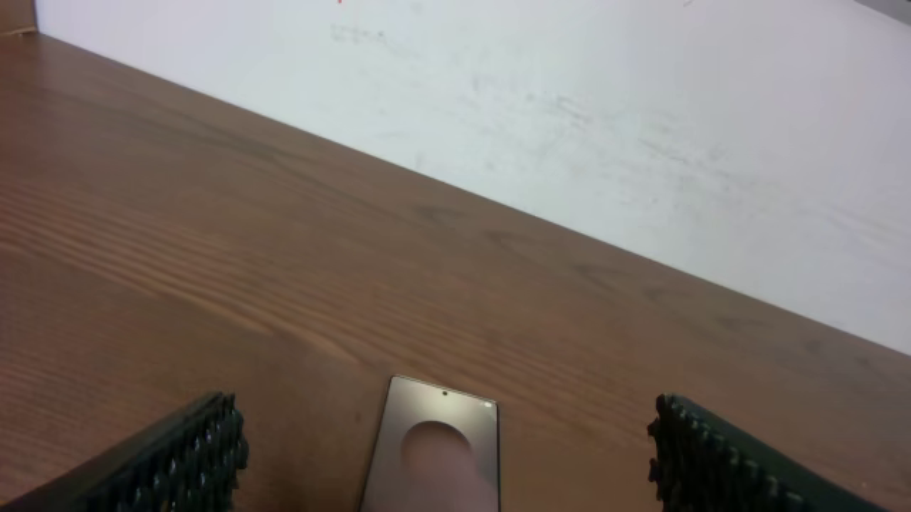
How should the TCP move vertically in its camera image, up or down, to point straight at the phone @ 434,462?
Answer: down
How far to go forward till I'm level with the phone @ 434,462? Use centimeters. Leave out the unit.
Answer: 12.0
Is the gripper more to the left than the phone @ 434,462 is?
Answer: no
